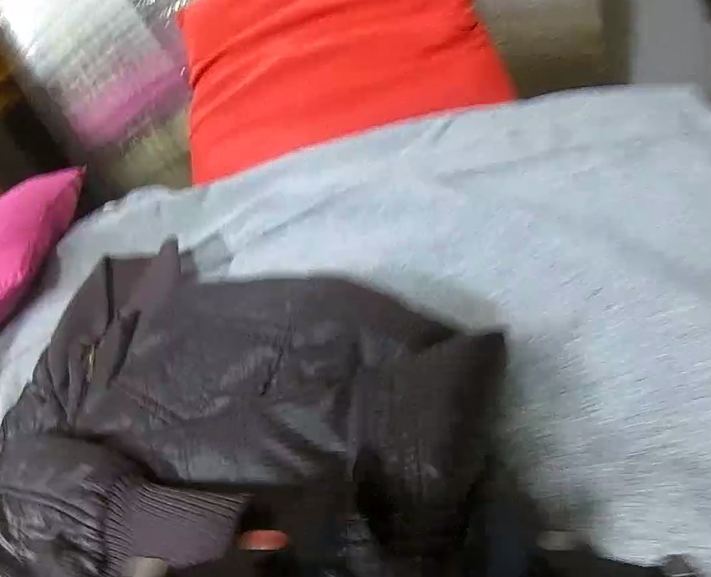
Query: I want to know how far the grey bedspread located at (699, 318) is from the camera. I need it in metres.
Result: Around 0.129 metres.
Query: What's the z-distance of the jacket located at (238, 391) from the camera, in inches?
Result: Around 7.5 inches.
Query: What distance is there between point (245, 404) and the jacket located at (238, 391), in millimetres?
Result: Around 11 millimetres.
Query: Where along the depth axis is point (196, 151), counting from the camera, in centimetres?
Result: Around 48.5 centimetres.
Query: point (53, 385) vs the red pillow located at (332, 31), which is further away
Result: The red pillow located at (332, 31).
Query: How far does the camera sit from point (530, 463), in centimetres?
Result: Around 12.4 centimetres.
